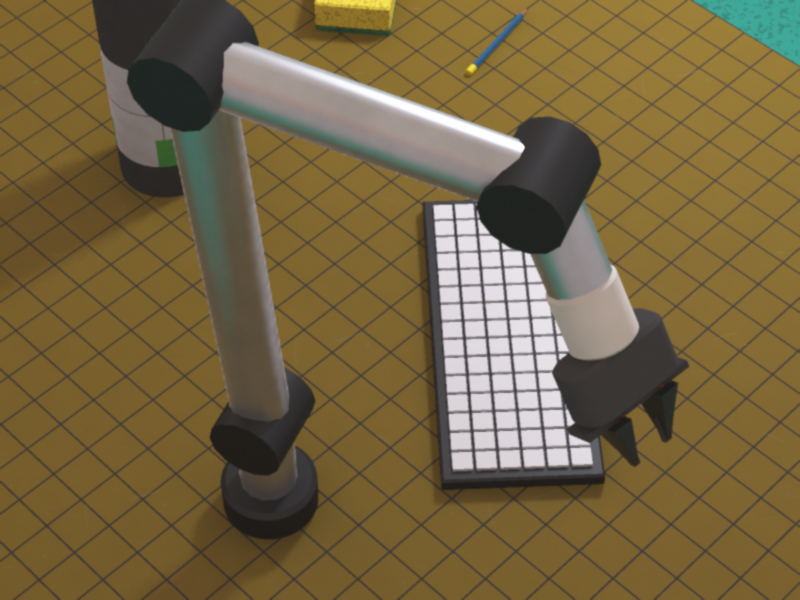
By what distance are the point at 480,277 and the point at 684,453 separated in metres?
0.24

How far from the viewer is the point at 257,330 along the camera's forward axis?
1.32 meters

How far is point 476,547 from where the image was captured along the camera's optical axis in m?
1.49

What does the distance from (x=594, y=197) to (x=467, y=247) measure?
13.9 centimetres

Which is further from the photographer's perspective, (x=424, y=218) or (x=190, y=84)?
(x=424, y=218)

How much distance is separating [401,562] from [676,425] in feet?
0.85

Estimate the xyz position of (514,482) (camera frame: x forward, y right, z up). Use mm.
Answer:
(1513, 91, -145)

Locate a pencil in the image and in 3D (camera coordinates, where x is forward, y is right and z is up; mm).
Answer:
(495, 43), at (1837, 92, 247)

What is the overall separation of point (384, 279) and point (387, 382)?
0.367 feet

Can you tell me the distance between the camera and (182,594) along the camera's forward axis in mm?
1460

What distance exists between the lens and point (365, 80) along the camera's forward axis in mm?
1815

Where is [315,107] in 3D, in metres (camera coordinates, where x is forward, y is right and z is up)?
(1.139, -0.050, 0.115)

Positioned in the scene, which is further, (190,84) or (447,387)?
(447,387)

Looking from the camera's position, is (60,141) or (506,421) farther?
(60,141)

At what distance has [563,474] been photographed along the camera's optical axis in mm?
1512

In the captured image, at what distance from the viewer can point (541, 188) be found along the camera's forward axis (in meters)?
1.13

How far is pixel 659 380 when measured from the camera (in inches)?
48.08

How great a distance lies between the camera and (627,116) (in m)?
1.78
